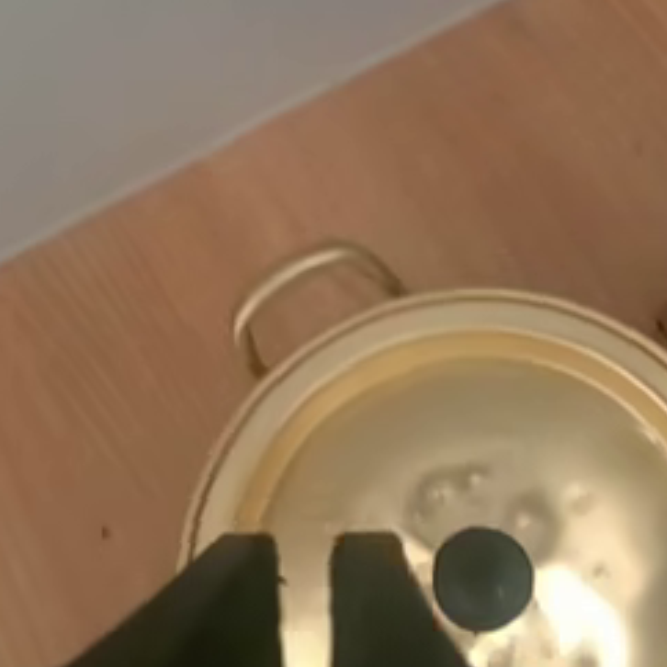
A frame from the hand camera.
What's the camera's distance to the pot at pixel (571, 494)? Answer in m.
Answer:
Its depth is about 0.307 meters.
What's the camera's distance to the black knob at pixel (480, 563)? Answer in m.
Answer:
Its depth is about 0.277 meters.
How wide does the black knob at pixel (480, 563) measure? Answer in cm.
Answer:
Around 2.6 centimeters across.
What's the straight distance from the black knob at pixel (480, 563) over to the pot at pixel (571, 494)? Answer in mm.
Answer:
It comes to 42 millimeters.
